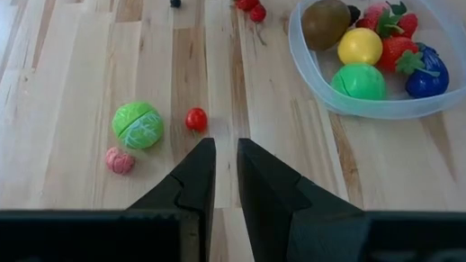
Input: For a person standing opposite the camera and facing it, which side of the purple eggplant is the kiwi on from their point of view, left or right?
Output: right
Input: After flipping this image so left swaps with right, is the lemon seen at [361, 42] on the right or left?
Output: left
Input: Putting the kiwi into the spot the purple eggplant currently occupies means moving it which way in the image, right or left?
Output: right
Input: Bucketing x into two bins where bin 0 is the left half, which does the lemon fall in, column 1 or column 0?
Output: column 1
